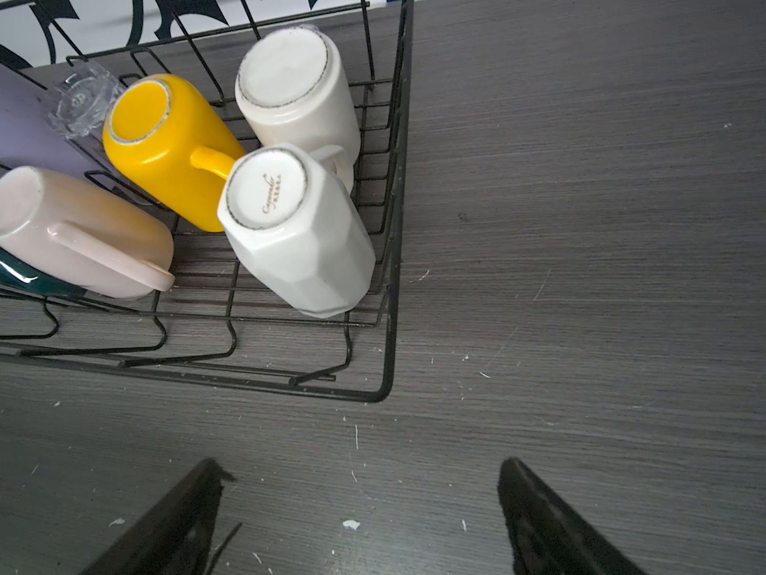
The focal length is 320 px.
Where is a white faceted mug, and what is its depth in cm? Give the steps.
Position in the image: (291, 220)
Opposite edges: (233, 249), (358, 215)
Span in pixels = sqrt((358 - 233)^2 + (249 - 215)^2) = 130 px
Physical span: about 7.1 cm
Distance = focal length * physical span / span in pixels = 320 * 7.1 / 130 = 17.5 cm
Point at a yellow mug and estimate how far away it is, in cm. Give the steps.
Position in the image: (166, 134)
Opposite edges: (149, 193), (211, 107)
Span in pixels = sqrt((211 - 149)^2 + (193 - 107)^2) = 106 px
Physical span: about 7.5 cm
Distance = focal length * physical span / span in pixels = 320 * 7.5 / 106 = 22.6 cm
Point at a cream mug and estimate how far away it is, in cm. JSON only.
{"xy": [58, 222], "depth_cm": 22.3}
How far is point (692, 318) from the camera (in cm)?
22.7
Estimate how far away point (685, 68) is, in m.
0.278
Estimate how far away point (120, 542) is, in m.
0.064
